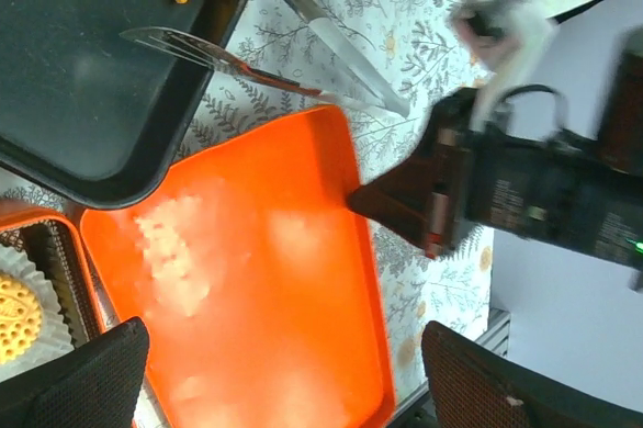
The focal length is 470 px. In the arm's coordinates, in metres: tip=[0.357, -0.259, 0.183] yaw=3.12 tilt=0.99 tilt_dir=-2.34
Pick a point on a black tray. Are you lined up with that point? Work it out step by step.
Black tray: pixel (14, 76)
Spot straight below the gripper: (69, 255)
Error right in the picture ≈ -0.019 m
Error up in the picture ≈ 0.094 m
Picture right, in the arm's axes = (cos(yaw), sin(yaw)) = (cos(3.12), sin(3.12)) = (-1.000, 0.022)
Picture up, in the arm's axes = (-sin(yaw), cos(yaw)) = (-0.022, -1.000)
Move = error right × picture right + error up × picture up = -0.019 × (-1.000, 0.022) + 0.094 × (-0.022, -1.000) = (0.017, -0.094) m
New position = tip + move = (0.357, -0.259) + (0.017, -0.094) = (0.374, -0.353) m
Distance to move = √(0.017² + (-0.094)²) = 0.096 m
Lined up (within 0.02 m)? 0.096 ≥ 0.02, so no
